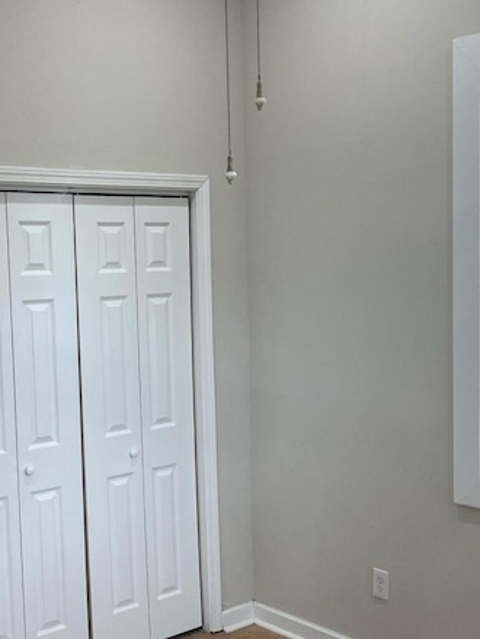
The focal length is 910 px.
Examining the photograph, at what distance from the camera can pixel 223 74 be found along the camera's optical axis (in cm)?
397

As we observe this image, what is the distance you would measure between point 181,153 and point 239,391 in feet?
3.51

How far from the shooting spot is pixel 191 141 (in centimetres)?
386

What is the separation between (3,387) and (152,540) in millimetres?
979

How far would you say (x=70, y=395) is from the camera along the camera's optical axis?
11.6 feet

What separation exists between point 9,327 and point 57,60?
1016 mm

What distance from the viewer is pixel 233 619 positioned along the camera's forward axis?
403cm

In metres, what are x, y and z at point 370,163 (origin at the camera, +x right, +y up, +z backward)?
(0.49, 0.59, -3.52)

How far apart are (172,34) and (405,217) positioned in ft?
4.08

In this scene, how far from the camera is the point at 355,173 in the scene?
357 cm

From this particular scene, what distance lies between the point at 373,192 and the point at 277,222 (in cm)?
54

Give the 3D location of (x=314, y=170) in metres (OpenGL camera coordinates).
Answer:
(0.30, 0.60, -3.73)

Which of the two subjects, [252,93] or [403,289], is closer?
[403,289]

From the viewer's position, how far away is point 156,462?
12.6ft

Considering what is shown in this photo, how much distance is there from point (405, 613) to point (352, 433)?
71 centimetres

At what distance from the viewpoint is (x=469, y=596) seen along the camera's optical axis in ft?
10.7

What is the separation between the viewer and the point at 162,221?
3.81 m

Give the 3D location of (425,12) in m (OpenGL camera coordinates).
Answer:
(0.65, 1.08, -3.31)

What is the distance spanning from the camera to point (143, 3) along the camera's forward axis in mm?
3680
